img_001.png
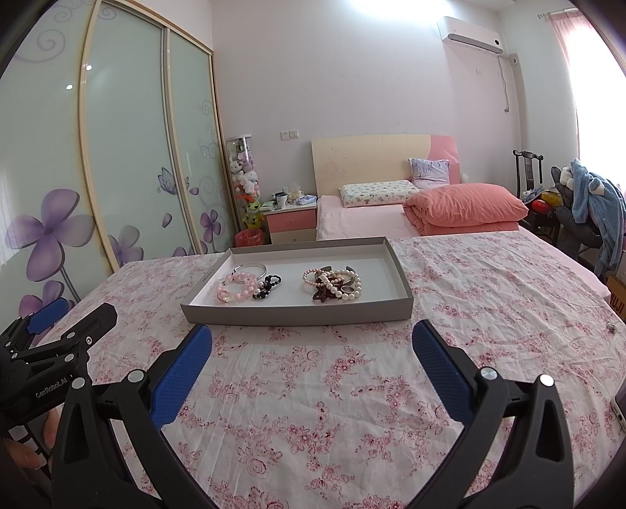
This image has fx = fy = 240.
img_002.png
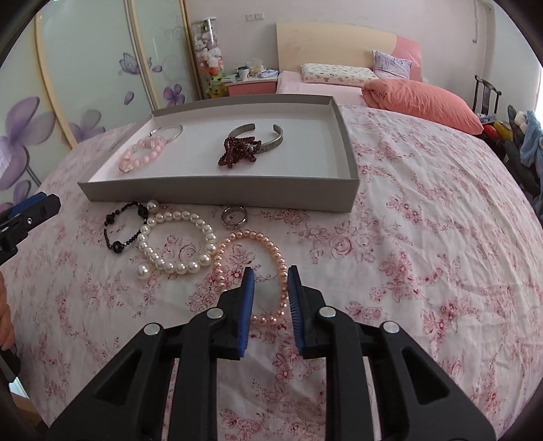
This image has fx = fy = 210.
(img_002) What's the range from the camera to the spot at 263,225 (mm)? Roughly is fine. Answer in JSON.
{"answer_mm": 161}
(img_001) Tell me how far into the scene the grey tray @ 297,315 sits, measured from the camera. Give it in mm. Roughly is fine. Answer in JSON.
{"answer_mm": 292}
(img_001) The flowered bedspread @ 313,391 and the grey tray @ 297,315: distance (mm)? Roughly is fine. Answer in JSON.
{"answer_mm": 103}
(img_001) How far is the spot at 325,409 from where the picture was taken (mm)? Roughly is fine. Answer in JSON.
{"answer_mm": 190}
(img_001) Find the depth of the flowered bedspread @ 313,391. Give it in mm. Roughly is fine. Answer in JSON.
{"answer_mm": 210}
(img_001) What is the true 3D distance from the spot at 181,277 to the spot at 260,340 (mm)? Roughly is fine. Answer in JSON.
{"answer_mm": 301}
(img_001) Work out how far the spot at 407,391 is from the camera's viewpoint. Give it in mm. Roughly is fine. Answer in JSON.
{"answer_mm": 191}
